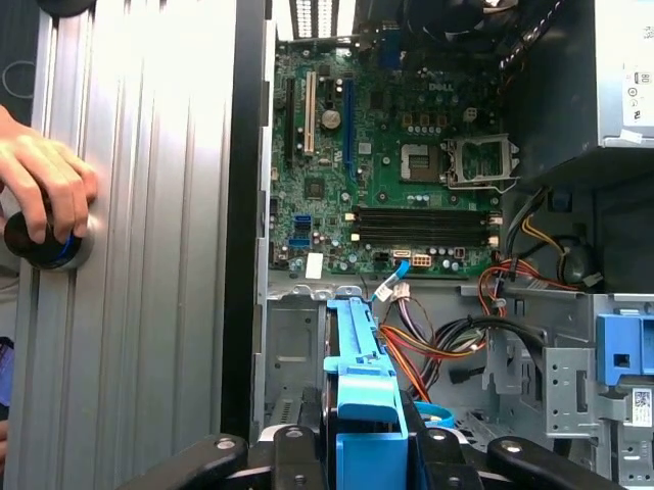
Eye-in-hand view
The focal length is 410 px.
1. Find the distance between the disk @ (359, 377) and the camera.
13.2 cm.
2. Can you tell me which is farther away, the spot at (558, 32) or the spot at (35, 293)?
The spot at (35, 293).
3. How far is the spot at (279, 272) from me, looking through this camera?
41.9 cm.
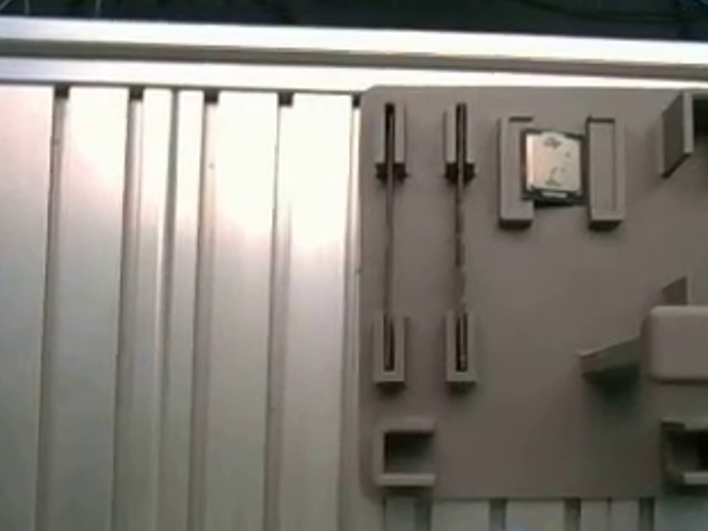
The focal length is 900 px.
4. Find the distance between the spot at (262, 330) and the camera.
48.3 cm.
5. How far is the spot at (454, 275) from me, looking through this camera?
47.1 cm.
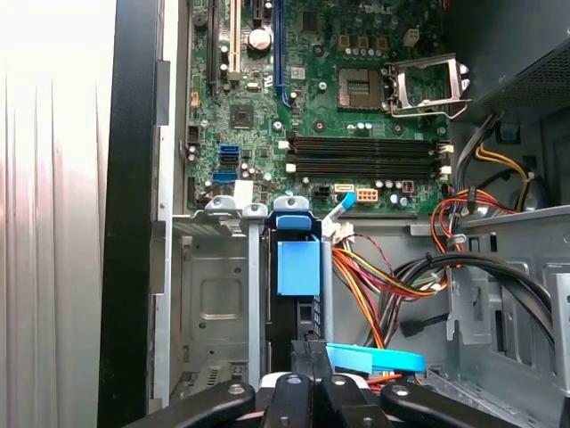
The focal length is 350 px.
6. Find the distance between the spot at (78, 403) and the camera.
30.0 cm.
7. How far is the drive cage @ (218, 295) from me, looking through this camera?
31.4 cm.
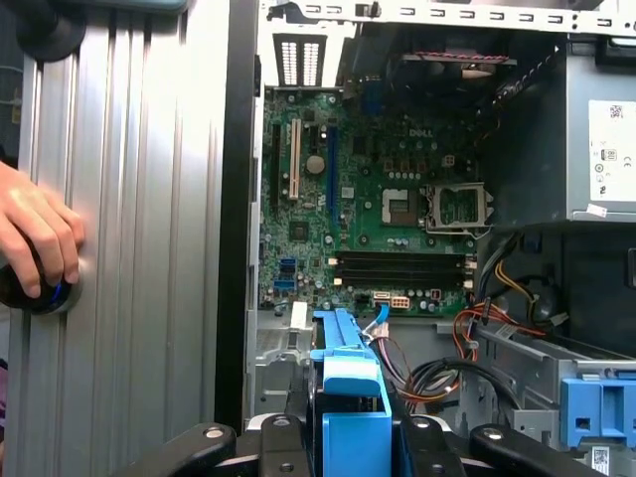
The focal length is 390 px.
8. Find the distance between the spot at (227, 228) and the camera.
27.0 cm.
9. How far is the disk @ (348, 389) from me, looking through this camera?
12.4 cm.
